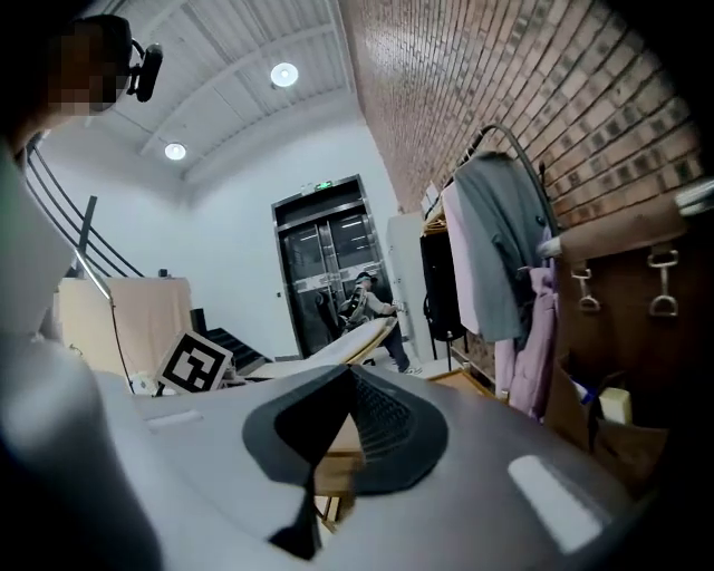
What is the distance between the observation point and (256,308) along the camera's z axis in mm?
3185

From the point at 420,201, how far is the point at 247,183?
151.67 inches

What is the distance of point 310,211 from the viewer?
127.66 inches

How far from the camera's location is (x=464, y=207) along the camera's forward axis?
41.8cm

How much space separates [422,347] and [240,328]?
3.537 m

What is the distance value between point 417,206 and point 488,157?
1741 millimetres

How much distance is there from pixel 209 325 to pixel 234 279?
55.42 inches

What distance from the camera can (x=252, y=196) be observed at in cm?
325.2

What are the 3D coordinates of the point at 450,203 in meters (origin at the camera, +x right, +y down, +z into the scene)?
(0.336, -0.273, 0.505)

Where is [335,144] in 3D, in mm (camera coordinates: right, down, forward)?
(-384, -3024, 3085)

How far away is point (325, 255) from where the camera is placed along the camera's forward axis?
10.676 feet

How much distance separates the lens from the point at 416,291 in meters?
1.920

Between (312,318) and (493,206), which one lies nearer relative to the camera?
(493,206)

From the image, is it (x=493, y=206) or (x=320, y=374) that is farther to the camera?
(x=493, y=206)

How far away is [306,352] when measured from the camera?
10.394 feet

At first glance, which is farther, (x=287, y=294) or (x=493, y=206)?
(x=287, y=294)

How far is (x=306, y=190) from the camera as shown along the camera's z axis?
3.112 meters
